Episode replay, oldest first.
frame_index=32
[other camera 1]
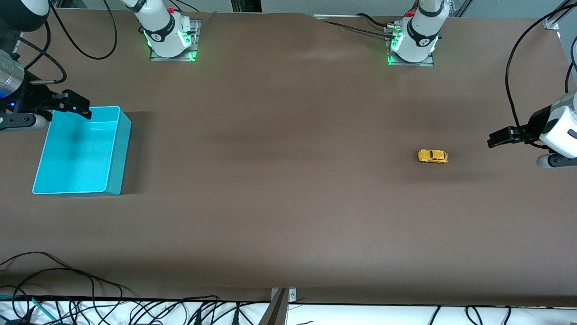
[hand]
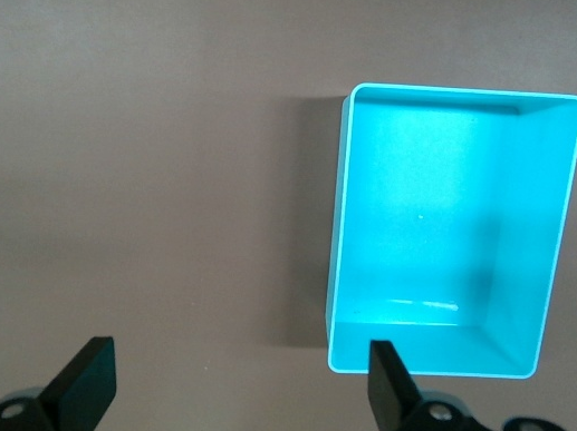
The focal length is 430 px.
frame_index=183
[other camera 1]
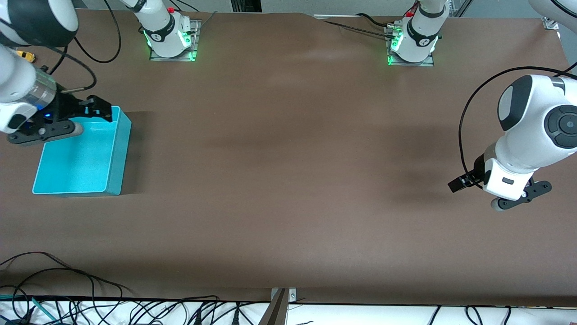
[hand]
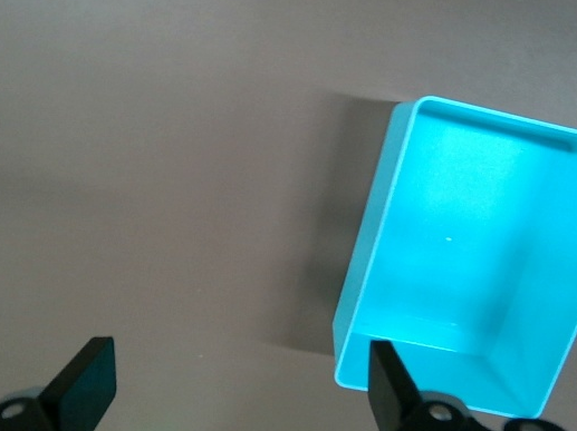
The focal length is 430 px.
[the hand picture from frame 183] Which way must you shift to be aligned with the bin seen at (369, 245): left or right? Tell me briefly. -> Easy: right.
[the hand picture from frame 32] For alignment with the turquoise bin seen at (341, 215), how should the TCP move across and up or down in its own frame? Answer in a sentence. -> I'd say 84 mm right and 1 mm up.
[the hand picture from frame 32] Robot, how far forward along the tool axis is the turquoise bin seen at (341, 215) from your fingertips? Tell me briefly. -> About 293 mm along the axis.
